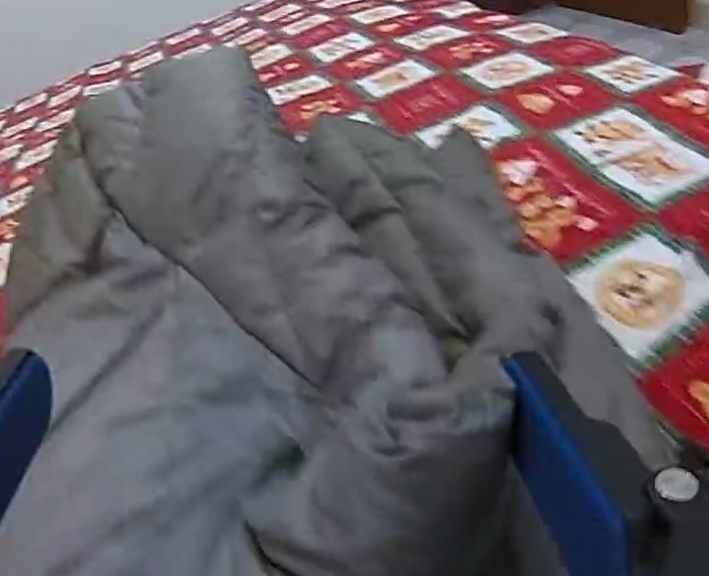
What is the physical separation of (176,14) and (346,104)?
175.6 centimetres

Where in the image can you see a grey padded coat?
(243,389)

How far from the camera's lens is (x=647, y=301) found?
0.313m

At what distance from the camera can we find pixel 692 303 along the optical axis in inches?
11.80

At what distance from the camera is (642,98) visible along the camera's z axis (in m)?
0.486

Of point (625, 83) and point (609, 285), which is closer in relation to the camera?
point (609, 285)

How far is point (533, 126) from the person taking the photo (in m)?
0.494

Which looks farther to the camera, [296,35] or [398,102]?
[296,35]

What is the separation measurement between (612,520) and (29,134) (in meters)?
1.112

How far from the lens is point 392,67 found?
694mm

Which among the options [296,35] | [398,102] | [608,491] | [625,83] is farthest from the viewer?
[296,35]

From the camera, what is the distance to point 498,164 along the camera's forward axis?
0.463m

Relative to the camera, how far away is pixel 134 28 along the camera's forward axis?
203.2 cm

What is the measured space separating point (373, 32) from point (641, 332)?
26.01 inches

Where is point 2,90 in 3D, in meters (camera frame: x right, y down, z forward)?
(-1.322, -0.720, 1.968)

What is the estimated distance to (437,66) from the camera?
65.5 centimetres

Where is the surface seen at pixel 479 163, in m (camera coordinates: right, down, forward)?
(0.062, -0.059, 0.296)

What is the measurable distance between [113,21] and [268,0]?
1.059m
